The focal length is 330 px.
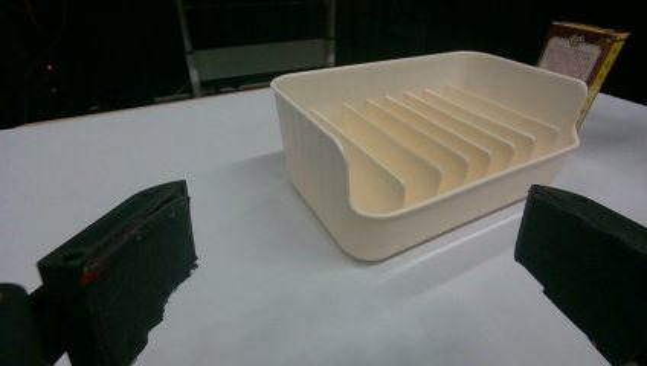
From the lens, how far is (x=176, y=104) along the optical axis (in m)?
0.455

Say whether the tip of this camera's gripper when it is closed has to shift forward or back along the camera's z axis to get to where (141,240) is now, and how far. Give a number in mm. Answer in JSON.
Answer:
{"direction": "back", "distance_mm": 45}

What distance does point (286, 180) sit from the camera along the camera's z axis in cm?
31.2

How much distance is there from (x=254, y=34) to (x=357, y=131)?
1.690 meters

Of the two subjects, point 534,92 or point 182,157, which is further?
point 182,157

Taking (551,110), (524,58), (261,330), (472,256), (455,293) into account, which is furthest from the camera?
(524,58)

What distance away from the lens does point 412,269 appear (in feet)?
0.746

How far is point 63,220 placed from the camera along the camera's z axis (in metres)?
0.263

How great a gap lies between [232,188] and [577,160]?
35.6 cm

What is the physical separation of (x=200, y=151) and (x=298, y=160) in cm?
15.0

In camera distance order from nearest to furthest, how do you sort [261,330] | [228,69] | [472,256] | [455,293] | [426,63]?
1. [261,330]
2. [455,293]
3. [472,256]
4. [426,63]
5. [228,69]

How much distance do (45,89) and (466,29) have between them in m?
1.602

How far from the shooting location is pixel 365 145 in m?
0.278

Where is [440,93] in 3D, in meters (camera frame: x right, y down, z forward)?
(0.124, -0.095, 0.351)

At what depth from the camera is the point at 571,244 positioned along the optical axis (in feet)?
0.241

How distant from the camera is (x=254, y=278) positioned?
0.220 meters

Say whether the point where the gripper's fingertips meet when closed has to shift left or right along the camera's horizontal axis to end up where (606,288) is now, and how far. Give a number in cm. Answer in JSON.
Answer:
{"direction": "right", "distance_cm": 4.8}

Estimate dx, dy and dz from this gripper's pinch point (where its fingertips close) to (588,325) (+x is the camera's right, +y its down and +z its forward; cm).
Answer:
(4.8, 2.4, -4.2)

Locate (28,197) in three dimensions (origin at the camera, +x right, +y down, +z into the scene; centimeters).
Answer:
(-25.7, 1.2, 28.6)

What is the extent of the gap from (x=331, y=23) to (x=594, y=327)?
1.907 m

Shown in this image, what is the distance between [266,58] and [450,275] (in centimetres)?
183.3

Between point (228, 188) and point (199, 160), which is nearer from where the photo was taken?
point (228, 188)

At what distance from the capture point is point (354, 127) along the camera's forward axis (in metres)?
0.286

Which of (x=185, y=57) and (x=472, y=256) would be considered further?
(x=185, y=57)

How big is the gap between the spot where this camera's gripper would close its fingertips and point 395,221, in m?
0.094

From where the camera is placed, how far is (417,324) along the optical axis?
0.638 feet

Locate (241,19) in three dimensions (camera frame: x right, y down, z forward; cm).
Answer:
(-41.8, -83.9, 168.1)
